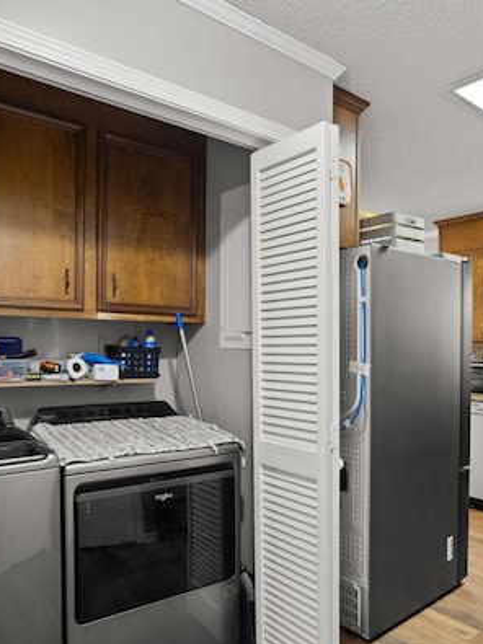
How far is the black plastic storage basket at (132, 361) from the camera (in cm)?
247.9
